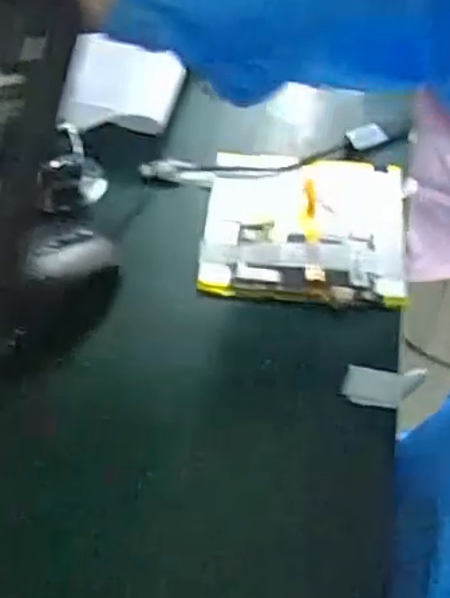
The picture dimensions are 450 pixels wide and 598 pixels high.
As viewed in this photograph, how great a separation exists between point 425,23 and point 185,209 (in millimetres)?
211

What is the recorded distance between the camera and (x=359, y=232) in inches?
19.98

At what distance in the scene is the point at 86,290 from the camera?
0.467 meters

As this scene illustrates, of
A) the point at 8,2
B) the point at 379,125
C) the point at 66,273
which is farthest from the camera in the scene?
the point at 379,125

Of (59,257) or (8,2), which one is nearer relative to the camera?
(8,2)

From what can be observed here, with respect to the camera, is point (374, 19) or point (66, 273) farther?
point (66, 273)

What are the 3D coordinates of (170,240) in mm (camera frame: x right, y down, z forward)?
(-35, -40, 516)

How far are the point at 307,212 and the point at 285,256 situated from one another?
44 millimetres

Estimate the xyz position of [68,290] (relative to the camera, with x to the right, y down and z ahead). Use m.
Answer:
(-0.091, -0.005, 0.462)

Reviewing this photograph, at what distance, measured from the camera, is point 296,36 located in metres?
0.361

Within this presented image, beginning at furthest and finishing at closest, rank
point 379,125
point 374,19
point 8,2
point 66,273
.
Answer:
point 379,125 → point 66,273 → point 374,19 → point 8,2

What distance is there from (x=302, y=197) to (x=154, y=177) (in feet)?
0.340

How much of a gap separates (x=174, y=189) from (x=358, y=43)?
192 mm

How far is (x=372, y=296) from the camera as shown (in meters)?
0.474

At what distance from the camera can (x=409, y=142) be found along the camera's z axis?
56.5cm

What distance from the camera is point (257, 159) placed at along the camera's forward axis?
547 mm

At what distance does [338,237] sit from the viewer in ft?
1.656

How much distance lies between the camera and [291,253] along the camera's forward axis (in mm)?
494

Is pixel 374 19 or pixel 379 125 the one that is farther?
pixel 379 125

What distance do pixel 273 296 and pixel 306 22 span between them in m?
0.179

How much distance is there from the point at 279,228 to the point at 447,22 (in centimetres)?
17.8

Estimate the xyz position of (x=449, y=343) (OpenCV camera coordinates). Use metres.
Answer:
(0.366, 0.070, 1.229)

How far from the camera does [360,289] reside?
0.475 metres
